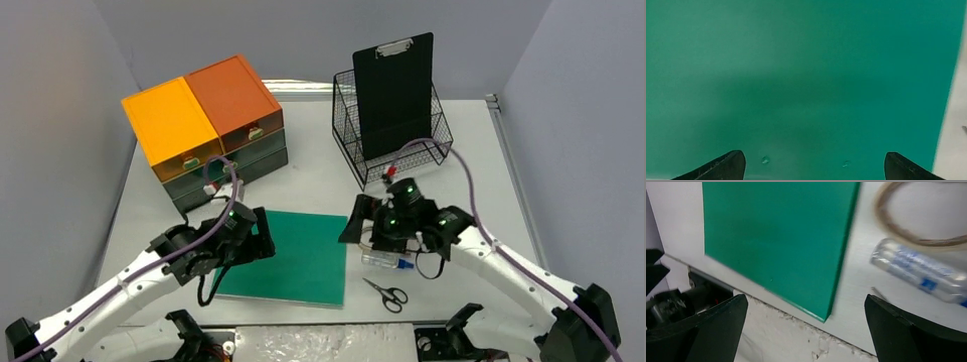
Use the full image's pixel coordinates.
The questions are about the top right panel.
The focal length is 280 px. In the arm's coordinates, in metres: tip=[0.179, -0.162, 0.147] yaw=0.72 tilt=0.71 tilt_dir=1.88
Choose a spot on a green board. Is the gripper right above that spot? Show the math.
Green board: at (800, 65)
Spot straight below the gripper: (776, 111)
Offset right in the picture ~ 0.025 m
Offset up in the picture ~ 0.045 m
Picture right, in the arm's axes = (cos(yaw), sin(yaw)) = (cos(0.72), sin(0.72)) = (0.752, 0.659)
Picture up, in the arm's axes = (-sin(yaw), cos(yaw)) = (-0.659, 0.752)
Move = offset right * picture right + offset up * picture up = 0.025 * (0.752, 0.659) + 0.045 * (-0.659, 0.752) = (-0.011, 0.050) m
Goal = tip + move = (0.179, -0.162) + (-0.011, 0.050) = (0.168, -0.112) m
Distance to move = sqrt((-0.011)**2 + 0.050**2) = 0.051 m
Lined up (within 0.02 m)? 0.051 >= 0.02, so no
